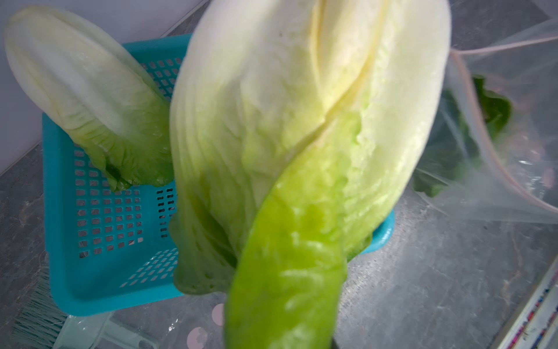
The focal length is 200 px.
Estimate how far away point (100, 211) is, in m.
0.235
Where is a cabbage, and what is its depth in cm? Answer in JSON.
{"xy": [76, 73], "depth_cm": 17.6}
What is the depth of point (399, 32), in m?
0.053
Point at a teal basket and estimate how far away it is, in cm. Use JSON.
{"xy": [111, 249], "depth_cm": 24.0}
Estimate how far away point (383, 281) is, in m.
0.308
